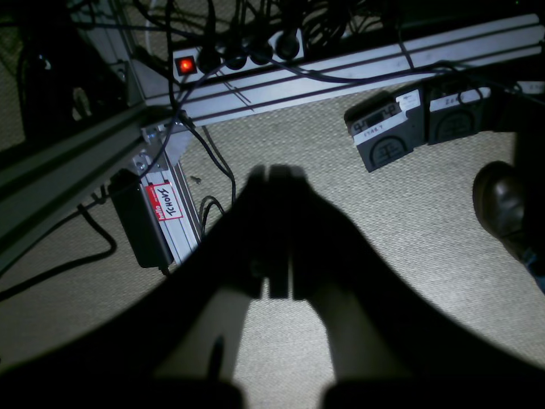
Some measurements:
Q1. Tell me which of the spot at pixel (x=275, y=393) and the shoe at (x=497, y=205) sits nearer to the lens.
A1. That's the shoe at (x=497, y=205).

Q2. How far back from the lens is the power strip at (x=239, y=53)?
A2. I'd estimate 489 mm.

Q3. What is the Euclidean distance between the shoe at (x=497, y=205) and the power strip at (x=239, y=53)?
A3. Roughly 572 mm in a straight line.

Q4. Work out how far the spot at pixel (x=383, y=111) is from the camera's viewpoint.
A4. Close to 535 mm.

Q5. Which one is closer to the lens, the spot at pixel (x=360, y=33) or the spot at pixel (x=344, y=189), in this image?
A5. The nearer one is the spot at pixel (x=360, y=33).

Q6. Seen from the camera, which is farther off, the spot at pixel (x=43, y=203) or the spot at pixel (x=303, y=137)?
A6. The spot at pixel (x=303, y=137) is the more distant one.

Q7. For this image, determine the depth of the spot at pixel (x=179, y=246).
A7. Depth: 640 mm.

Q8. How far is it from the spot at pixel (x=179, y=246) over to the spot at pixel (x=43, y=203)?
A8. The distance is about 365 mm.

